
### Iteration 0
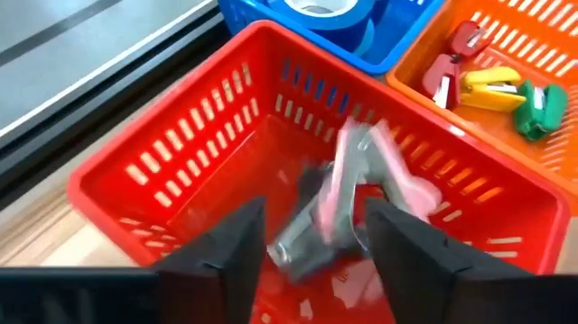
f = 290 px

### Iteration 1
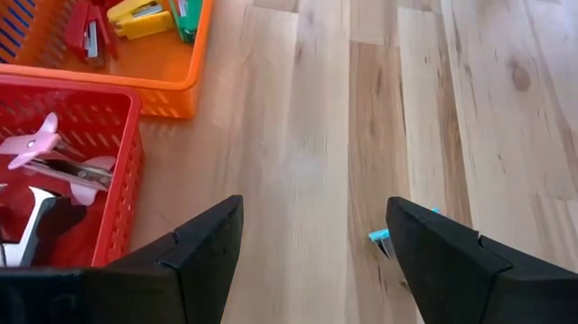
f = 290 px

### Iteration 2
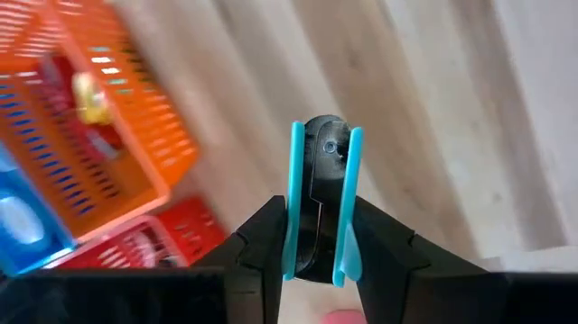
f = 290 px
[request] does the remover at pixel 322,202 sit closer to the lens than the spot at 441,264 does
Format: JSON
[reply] {"value": false}
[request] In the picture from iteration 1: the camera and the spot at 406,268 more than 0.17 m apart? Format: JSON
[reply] {"value": false}
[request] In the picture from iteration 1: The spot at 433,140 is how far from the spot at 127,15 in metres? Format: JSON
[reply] {"value_m": 0.24}
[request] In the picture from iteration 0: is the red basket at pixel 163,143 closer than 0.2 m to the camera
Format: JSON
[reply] {"value": true}
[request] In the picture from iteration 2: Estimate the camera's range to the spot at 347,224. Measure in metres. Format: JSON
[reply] {"value_m": 0.09}
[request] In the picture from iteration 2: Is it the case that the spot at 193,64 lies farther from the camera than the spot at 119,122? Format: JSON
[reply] {"value": true}
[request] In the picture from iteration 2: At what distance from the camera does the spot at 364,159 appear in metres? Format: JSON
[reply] {"value_m": 0.18}
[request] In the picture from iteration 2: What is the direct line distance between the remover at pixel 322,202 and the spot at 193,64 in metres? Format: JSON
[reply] {"value_m": 0.15}
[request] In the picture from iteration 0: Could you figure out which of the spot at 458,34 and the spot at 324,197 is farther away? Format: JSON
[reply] {"value": "spot at 458,34"}
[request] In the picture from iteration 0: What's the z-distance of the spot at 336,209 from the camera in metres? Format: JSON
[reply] {"value_m": 0.12}
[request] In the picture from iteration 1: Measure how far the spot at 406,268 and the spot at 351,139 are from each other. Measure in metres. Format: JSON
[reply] {"value_m": 0.13}
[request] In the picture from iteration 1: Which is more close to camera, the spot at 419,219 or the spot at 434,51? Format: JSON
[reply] {"value": "spot at 419,219"}
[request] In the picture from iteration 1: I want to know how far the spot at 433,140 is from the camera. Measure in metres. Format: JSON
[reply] {"value_m": 0.22}
